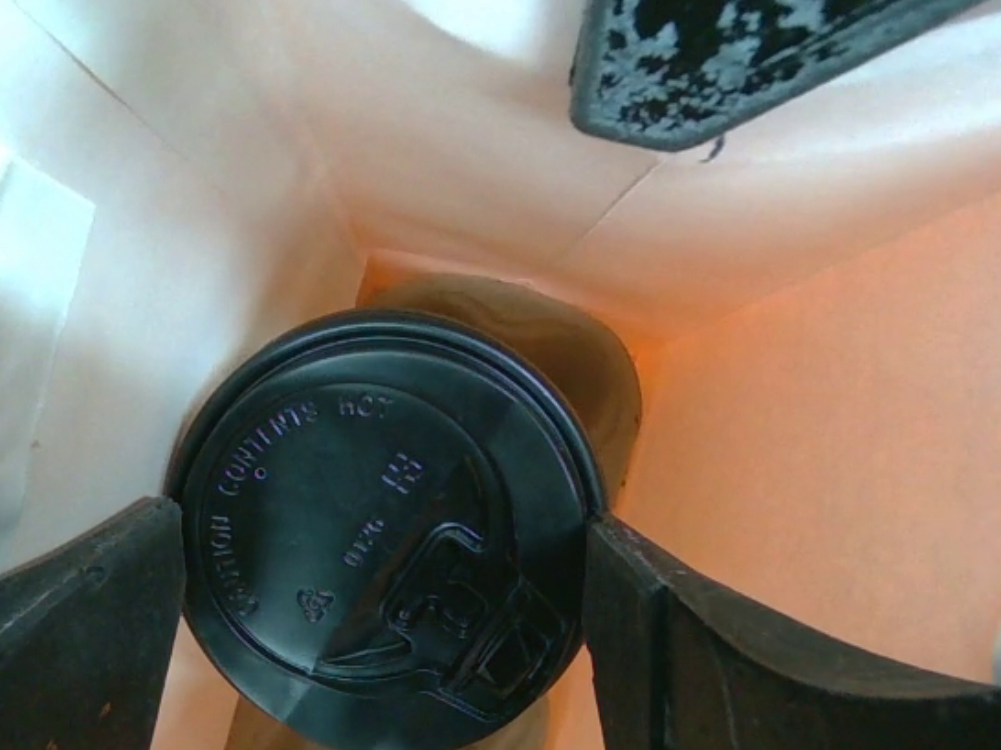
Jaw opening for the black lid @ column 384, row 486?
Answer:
About 3.2 inches.
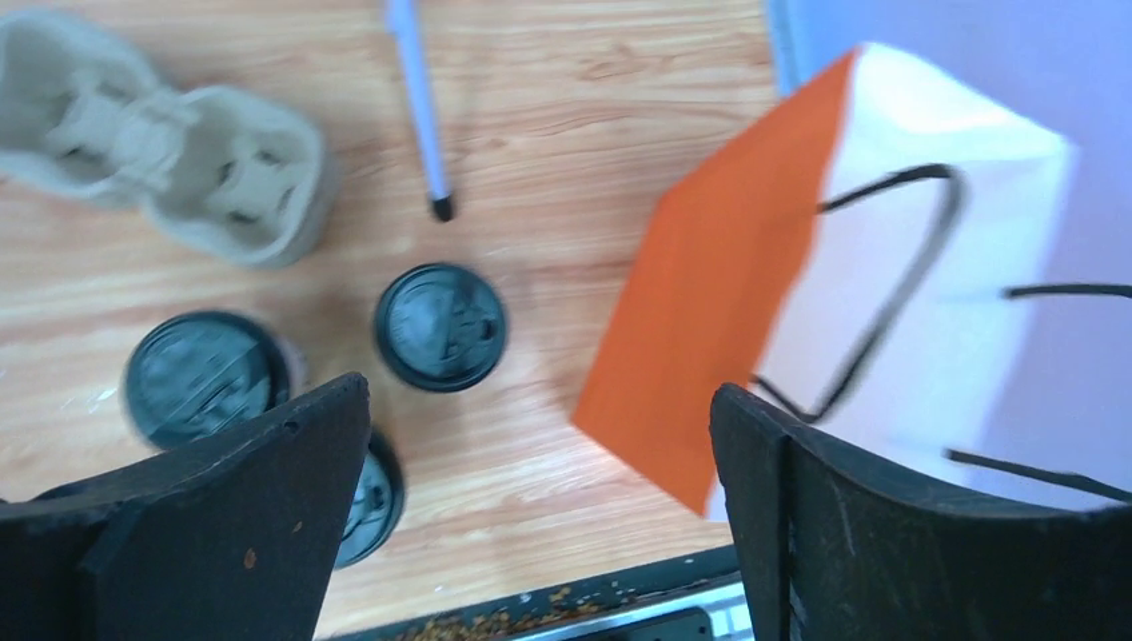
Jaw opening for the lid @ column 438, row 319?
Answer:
About 3.6 inches.
